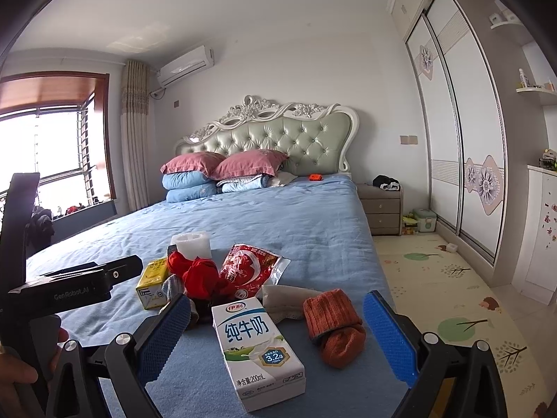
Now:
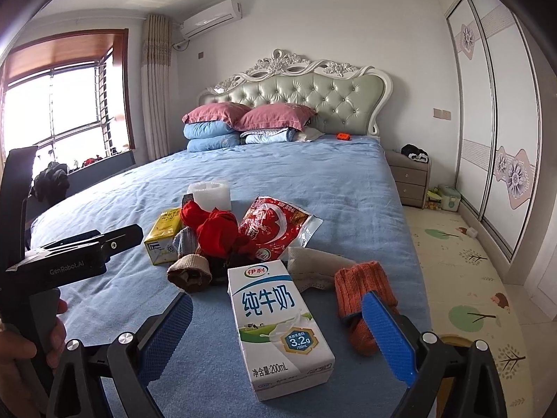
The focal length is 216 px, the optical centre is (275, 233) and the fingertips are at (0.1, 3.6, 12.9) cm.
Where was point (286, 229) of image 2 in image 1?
[260, 271]
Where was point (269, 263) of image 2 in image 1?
[246, 300]
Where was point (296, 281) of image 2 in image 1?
[271, 313]
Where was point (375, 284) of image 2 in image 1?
[338, 308]
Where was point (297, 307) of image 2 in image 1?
[271, 332]
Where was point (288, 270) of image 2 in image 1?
[263, 304]
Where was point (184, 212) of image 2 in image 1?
[170, 261]
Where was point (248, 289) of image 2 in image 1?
[229, 321]
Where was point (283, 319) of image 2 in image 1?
[259, 341]
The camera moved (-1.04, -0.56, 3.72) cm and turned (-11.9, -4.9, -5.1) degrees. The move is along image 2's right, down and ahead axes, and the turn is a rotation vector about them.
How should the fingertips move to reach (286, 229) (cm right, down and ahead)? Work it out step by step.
In image 1: (260, 271)
Lens distortion: small
Corrected for the turn = (260, 271) rotated by (11.9, 4.9, 5.1) degrees = (277, 225)
Parallax in x = 277 − 286 = -9 px, too small to triangulate
Depth ≈ 24.4 cm
Right of the camera = (x − centre x) × depth / focal length = (286 − 275) × 24.4 / 216 = 1.2 cm
Down from the camera = (y − centre y) × depth / focal length = (229 − 233) × 24.4 / 216 = -0.5 cm
From the fingertips = (right, down, depth) − fingertips = (1.2, -0.5, 24.4) − (0.1, 3.6, 12.9) = (1.1, -4.1, 11.5) cm
If I closed now, would that point be between the fingertips? no
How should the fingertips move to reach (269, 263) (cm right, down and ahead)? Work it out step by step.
In image 1: (246, 300)
Lens distortion: too large to triangulate
Depth ≈ 19.2 cm
Right of the camera = (x − centre x) × depth / focal length = (269 − 275) × 19.2 / 216 = -0.5 cm
Down from the camera = (y − centre y) × depth / focal length = (263 − 233) × 19.2 / 216 = 2.7 cm
From the fingertips = (right, down, depth) − fingertips = (-0.5, 2.7, 19.2) − (0.1, 3.6, 12.9) = (-0.6, -0.9, 6.3) cm
If I closed now, would that point be between the fingertips? no
